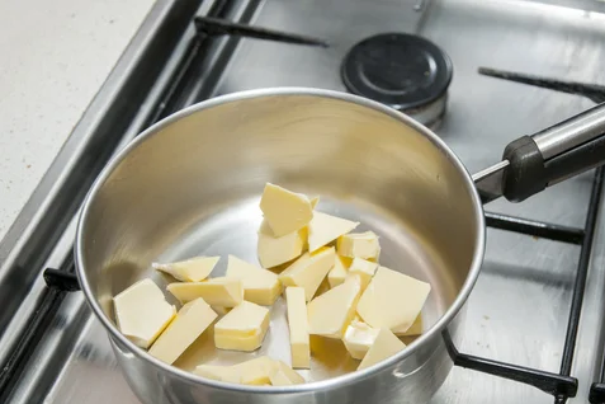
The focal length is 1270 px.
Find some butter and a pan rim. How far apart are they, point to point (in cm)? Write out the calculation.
Butter: at (240, 371), depth ≈ 53.6 cm
Pan rim: at (317, 384), depth ≈ 47.7 cm
Offset across the image ≈ 3.6 cm
Depth offset = 53.6 - 47.7 = 5.9 cm
Total distance = √(offset across the image² + depth offset²) = √(3.6² + 5.9²) = 6.9 cm
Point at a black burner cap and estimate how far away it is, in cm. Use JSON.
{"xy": [397, 70], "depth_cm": 68.0}
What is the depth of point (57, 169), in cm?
62.0
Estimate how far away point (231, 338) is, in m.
0.57
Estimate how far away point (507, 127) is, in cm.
67.6
